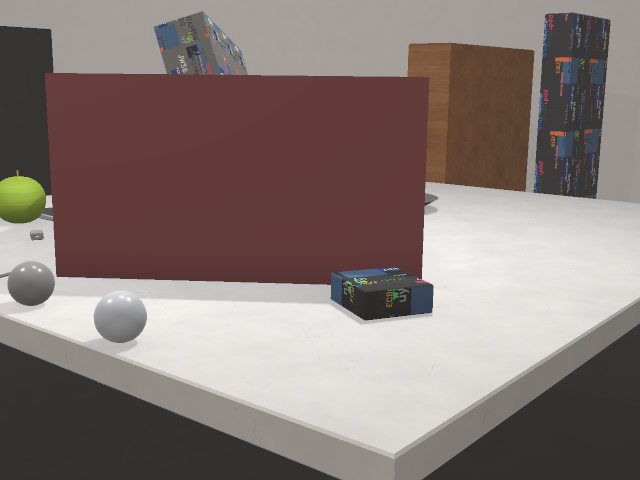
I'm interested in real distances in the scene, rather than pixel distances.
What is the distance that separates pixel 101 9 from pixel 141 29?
0.676 feet

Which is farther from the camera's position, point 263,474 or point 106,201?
point 263,474

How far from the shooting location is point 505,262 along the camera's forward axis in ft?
3.15

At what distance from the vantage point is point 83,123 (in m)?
0.83

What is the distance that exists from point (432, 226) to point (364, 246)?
15.07 inches

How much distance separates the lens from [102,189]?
844 mm

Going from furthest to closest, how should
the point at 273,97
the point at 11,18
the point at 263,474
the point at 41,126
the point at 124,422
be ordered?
the point at 11,18 → the point at 41,126 → the point at 124,422 → the point at 263,474 → the point at 273,97

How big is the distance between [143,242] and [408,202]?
0.29m

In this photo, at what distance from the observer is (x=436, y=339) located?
2.200ft

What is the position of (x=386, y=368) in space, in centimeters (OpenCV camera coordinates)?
(5.1, 9.8, 60.1)

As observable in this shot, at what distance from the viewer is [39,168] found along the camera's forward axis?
3.36 meters

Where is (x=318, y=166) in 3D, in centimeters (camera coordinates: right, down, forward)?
(-0.2, -7.7, 82.2)

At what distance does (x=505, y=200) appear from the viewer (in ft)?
4.83

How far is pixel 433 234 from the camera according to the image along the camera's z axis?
113.4 cm

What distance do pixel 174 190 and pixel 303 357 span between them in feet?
0.97

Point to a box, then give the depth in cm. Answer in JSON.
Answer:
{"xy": [381, 293], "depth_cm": 72.1}

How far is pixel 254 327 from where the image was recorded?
697 millimetres

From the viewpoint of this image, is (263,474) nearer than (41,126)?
Yes
